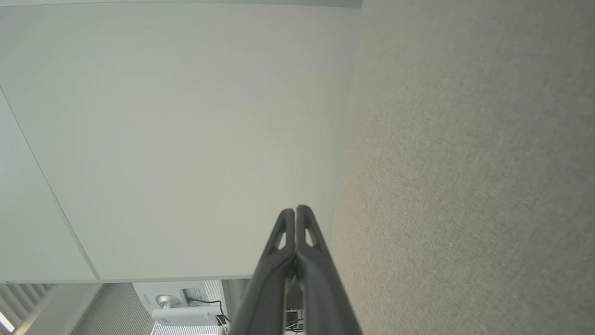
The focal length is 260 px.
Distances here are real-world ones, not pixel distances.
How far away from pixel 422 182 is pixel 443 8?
133mm

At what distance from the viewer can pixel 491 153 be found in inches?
6.12

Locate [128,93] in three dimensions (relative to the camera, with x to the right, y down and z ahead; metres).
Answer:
(-0.458, -0.201, 0.684)

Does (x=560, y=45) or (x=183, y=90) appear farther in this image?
(x=183, y=90)

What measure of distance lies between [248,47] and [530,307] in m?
0.705

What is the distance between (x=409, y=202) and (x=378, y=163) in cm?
7.6

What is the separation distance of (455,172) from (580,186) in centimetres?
7.3

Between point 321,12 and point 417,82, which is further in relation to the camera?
point 321,12

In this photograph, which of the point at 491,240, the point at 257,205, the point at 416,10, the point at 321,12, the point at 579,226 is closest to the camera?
the point at 579,226

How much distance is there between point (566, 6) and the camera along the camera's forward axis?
0.365ft

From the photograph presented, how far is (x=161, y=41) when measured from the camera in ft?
2.105

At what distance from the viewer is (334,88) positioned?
0.721 m

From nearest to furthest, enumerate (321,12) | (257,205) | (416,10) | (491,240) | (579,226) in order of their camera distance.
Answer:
(579,226) → (491,240) → (416,10) → (321,12) → (257,205)

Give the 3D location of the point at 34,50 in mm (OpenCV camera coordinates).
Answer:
(-656, -292, 602)

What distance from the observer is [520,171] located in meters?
0.138

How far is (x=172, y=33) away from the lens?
637 millimetres

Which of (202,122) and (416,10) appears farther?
(202,122)

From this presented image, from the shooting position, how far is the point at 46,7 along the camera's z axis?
0.578m

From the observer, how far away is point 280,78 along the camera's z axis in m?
0.703

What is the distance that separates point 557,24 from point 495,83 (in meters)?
0.040

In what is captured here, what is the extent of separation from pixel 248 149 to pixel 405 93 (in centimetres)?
59.1

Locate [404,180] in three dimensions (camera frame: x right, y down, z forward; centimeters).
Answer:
(10.1, 1.2, 24.5)

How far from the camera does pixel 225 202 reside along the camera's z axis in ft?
2.784
